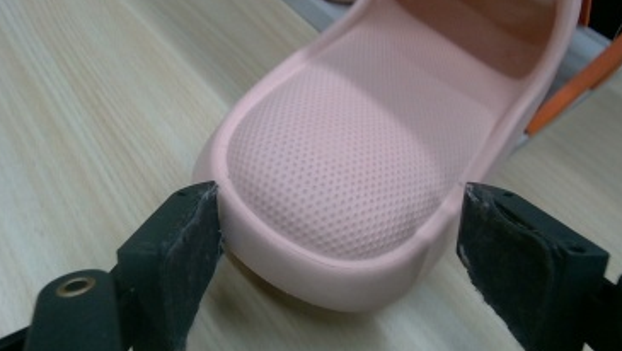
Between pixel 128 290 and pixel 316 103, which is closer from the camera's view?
pixel 128 290

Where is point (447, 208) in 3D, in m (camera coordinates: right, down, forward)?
(0.037, 0.009, 0.100)

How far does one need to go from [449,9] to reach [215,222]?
0.144m

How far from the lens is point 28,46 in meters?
0.154

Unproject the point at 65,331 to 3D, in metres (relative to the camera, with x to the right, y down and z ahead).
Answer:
(-0.034, 0.021, 0.050)

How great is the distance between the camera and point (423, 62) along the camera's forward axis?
159 millimetres

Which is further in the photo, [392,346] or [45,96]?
[45,96]

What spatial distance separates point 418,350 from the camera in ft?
0.381

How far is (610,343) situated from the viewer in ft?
0.200

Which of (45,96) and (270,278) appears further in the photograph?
(45,96)

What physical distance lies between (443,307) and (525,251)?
2.55 inches

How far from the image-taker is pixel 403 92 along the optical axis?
13.8cm

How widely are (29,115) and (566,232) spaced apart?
0.546ft

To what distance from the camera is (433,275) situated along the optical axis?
136mm

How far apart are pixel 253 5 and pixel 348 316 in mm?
189

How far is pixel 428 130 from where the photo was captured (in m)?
0.125

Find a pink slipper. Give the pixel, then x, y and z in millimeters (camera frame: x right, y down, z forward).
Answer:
(380, 147), at (21, -8, 112)

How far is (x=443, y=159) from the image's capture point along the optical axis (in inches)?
4.59
